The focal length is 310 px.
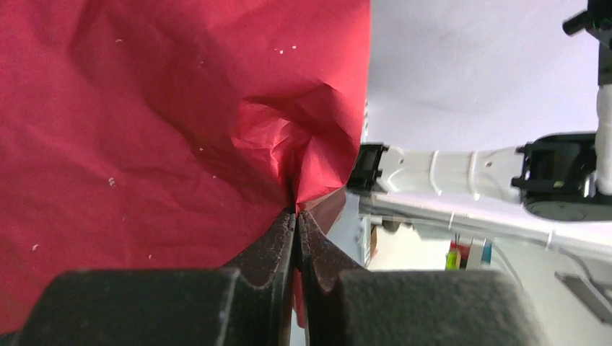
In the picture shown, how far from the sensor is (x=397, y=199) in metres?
0.86

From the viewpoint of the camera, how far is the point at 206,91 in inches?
4.80

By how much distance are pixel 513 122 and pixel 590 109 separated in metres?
0.12

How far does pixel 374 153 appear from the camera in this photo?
1.686ft

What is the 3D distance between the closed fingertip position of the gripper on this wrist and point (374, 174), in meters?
0.38

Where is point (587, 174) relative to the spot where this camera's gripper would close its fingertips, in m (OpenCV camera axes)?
(0.309, -0.020, 0.180)

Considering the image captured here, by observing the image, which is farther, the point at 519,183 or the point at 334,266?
the point at 519,183

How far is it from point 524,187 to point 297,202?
358 millimetres

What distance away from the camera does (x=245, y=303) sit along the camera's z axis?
0.04m

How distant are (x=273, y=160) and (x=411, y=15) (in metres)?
0.69

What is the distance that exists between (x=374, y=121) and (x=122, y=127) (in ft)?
2.49

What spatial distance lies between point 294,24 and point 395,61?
2.244 ft

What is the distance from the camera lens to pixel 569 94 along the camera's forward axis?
600 millimetres

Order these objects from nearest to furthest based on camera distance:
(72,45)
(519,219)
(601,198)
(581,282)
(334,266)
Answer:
(334,266) < (72,45) < (601,198) < (519,219) < (581,282)

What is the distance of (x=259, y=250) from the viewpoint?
3.57 inches

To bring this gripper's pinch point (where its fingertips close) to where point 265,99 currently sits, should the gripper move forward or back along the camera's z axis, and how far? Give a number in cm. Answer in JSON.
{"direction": "back", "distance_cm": 3.1}

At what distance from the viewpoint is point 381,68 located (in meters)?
0.75

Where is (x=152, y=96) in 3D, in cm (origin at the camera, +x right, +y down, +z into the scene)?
(-6.2, -3.3, 12.9)

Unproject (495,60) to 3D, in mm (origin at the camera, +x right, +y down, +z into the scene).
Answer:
(400, -238, 632)

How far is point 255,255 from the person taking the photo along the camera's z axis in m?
0.09

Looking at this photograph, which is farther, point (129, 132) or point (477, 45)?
point (477, 45)

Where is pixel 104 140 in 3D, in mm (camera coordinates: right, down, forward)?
(-84, -15, 133)

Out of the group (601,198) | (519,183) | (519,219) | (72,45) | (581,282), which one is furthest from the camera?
(581,282)

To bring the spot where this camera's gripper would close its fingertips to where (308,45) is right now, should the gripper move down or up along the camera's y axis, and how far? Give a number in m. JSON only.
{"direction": "up", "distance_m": 0.068}

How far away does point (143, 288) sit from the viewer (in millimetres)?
32

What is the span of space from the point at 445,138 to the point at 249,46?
744 mm

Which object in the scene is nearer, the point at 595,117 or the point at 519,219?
the point at 595,117
